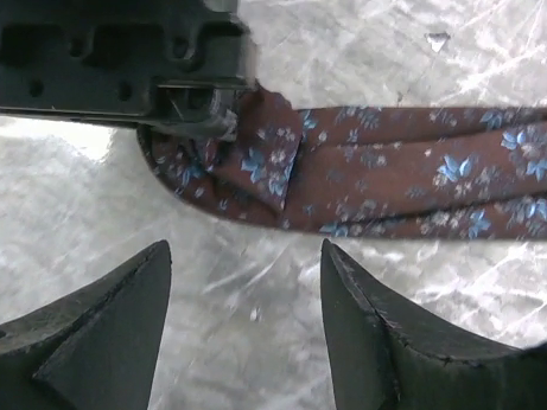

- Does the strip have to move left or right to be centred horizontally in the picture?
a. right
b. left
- b. left
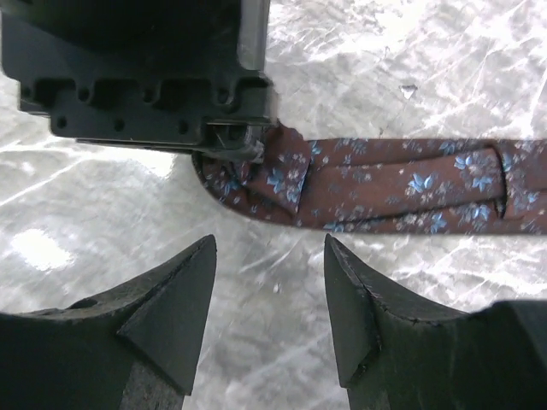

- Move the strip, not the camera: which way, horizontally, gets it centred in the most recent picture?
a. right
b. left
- b. left
